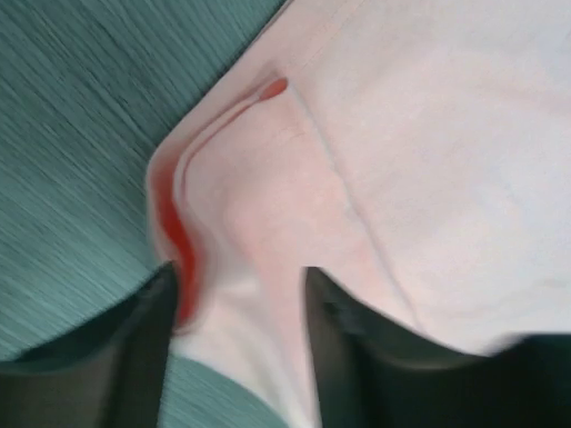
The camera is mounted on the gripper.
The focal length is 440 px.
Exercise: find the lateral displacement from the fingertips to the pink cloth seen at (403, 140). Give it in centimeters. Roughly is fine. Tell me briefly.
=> Just about 9 cm to the right.
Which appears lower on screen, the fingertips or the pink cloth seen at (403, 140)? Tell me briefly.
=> The fingertips are lower in the camera image.
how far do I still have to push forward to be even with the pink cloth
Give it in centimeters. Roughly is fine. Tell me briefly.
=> Roughly 10 cm ahead of the tips.
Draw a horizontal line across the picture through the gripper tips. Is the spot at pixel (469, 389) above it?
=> No.
